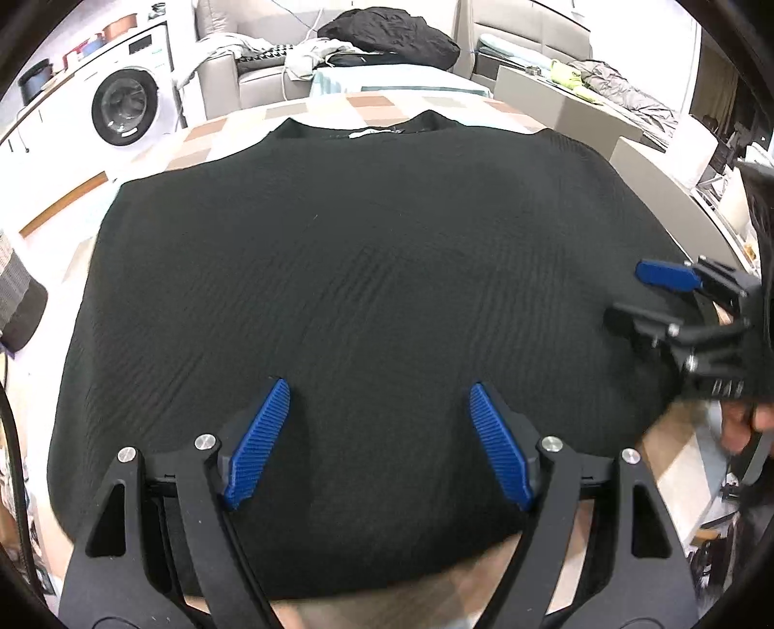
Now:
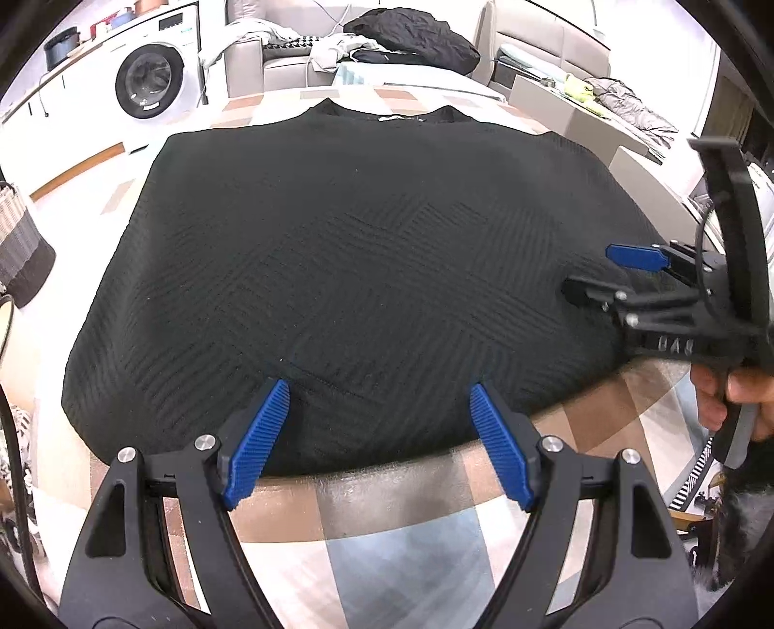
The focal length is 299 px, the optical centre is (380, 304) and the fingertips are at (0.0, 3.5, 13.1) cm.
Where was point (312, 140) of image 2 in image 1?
[273, 169]
